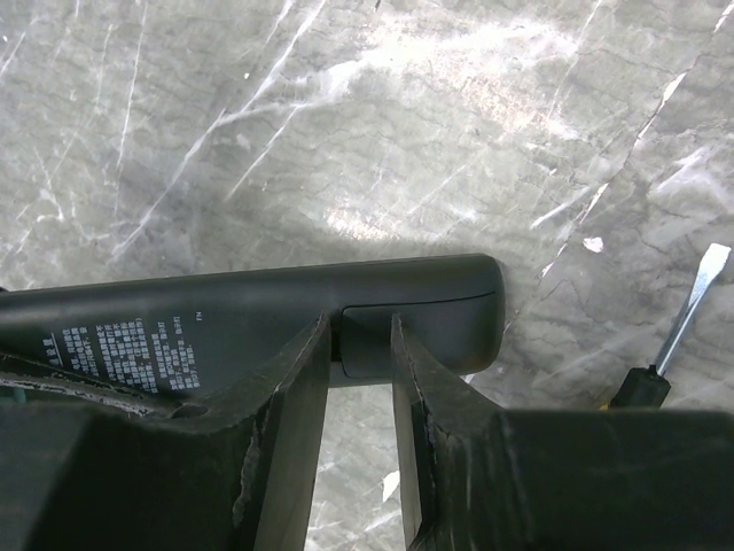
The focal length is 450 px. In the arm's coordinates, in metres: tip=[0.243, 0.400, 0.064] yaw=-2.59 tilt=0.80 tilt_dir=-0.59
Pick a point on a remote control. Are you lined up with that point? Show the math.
Remote control: pixel (231, 310)
Spot straight below the gripper: (360, 328)
Offset right in the image ≈ -0.037 m
Offset up in the image ≈ 0.007 m
Image right, in the arm's axes = (cos(yaw), sin(yaw)) = (cos(-2.59), sin(-2.59)) = (-0.852, -0.524)
Image up, in the arm's axes = (-sin(yaw), cos(yaw)) = (0.524, -0.852)
Move = offset right × image right + offset up × image up = -0.037 × (-0.852, -0.524) + 0.007 × (0.524, -0.852) = (0.035, 0.013) m
Goal = tip + move = (0.243, 0.400) + (0.035, 0.013) = (0.278, 0.413) m
Length of the move = √(0.035² + 0.013²) = 0.037 m
Lined up (within 0.02 m)? 0.037 ≥ 0.02, so no
